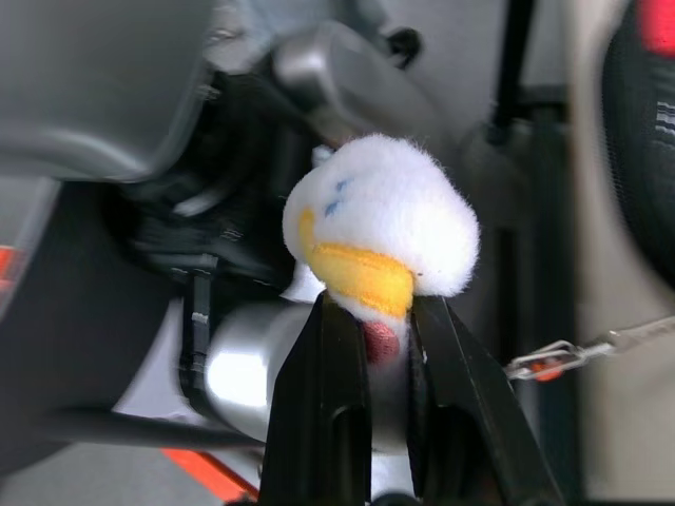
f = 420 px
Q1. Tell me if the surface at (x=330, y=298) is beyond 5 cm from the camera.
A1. Yes.

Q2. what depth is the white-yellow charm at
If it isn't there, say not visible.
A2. 7.2 cm.

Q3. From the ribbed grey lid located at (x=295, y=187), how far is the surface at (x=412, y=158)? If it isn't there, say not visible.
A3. not visible

